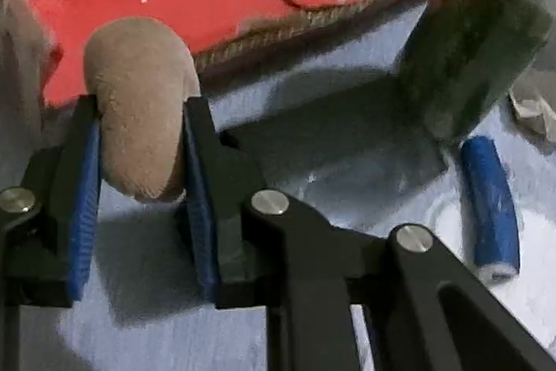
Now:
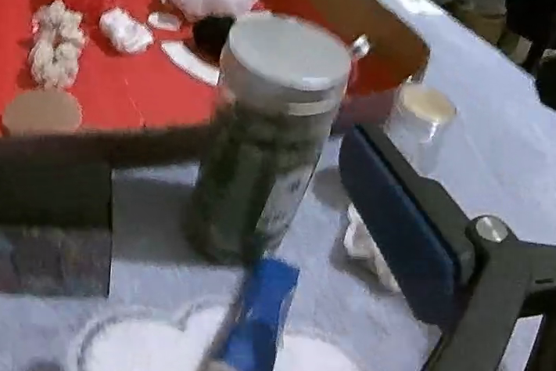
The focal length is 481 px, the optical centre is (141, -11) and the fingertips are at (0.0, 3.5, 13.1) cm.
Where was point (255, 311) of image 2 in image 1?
[498, 200]
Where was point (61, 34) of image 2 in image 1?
out of view
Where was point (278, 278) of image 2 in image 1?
[490, 157]
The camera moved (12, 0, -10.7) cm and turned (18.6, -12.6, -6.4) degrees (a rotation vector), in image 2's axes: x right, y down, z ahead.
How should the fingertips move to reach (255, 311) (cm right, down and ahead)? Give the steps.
Match in image 1: (498, 200)
Lens distortion: too large to triangulate
Depth by eye ≈ 18.5 cm
Right of the camera ≈ 5.4 cm
Down from the camera ≈ 15.2 cm
From the fingertips = (right, down, depth) - fingertips = (5.4, 15.2, 18.5) - (0.0, 3.5, 13.1) = (5.4, 11.7, 5.4) cm
Would the fingertips close on that exact spot? no
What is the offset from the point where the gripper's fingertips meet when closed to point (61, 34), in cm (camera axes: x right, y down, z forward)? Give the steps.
Match in image 1: out of view, so can't triangulate
Depth by eye ≈ 37.3 cm
Right of the camera = (x - centre x) * depth / focal length = (61 - 141) * 37.3 / 481 = -6.2 cm
Down from the camera = (y - centre y) * depth / focal length = (34 - (-11)) * 37.3 / 481 = 3.5 cm
From the fingertips = (right, down, depth) - fingertips = (-6.2, 3.5, 37.3) - (0.0, 3.5, 13.1) = (-6.2, 0.0, 24.2) cm
Would the fingertips close on that exact spot? no
